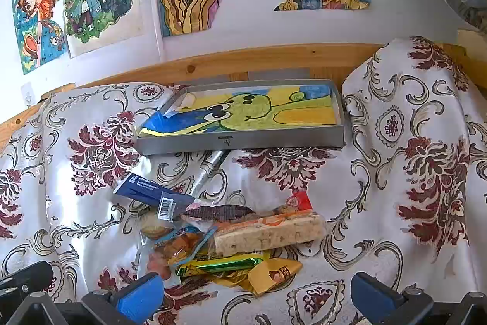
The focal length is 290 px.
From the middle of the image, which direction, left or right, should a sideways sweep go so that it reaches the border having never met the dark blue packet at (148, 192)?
right
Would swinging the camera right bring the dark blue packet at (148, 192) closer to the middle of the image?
no
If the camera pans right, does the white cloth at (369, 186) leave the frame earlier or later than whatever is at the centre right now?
later
